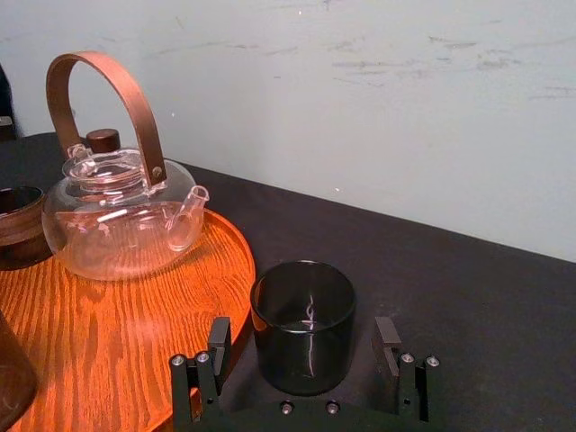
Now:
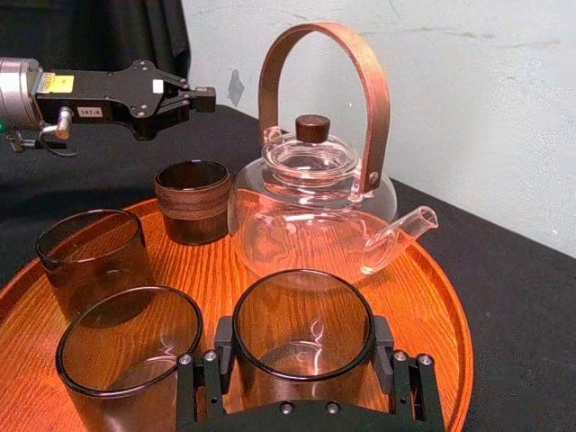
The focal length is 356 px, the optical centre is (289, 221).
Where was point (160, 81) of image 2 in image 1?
out of view
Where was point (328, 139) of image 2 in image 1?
[120, 146]
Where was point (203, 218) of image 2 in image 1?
[23, 240]
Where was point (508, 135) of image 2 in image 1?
[289, 121]
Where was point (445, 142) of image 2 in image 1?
[250, 135]
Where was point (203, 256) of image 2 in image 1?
[31, 275]
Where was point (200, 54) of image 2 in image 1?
[18, 82]
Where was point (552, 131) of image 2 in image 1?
[313, 114]
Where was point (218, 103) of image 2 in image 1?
[52, 131]
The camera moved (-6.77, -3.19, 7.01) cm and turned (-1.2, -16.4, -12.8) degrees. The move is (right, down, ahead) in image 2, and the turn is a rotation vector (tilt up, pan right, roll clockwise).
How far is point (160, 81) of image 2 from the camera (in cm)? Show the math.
In image 1: out of view, so can't triangulate
Depth by eye ≈ 32.2 cm
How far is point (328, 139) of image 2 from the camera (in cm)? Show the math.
In image 1: (120, 146)
Lens distortion: small
Without the rotation = (120, 146) rotated by (1.2, 16.4, 12.8) degrees = (251, 122)
Shift in x = 251 - 328 = -77 px
Pixels from centre = 251 - 289 = -38 px
Depth = (focal length × move right - pixels from centre × move ahead) / shift = (356 × (-6.77) - (-38) × 7.01) / (-77) = (-2410.12 - (-266.38)) / (-77) = -2143.74 / (-77) = 27.8 cm
